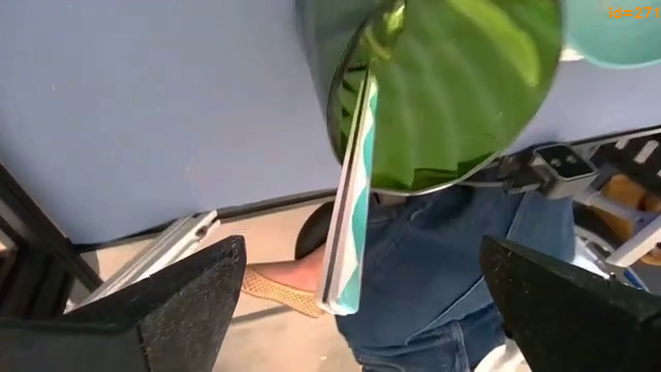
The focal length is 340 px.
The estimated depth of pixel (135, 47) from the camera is 18.2 cm.
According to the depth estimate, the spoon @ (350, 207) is 11.1 cm from the camera.
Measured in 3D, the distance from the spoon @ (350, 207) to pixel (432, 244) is 38.3 cm.
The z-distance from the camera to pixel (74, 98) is 19.1 cm.
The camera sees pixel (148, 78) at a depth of 19.5 cm.
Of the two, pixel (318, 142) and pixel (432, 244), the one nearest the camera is pixel (318, 142).
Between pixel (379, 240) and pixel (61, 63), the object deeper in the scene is pixel (379, 240).
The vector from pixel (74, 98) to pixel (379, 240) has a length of 40.7 cm.
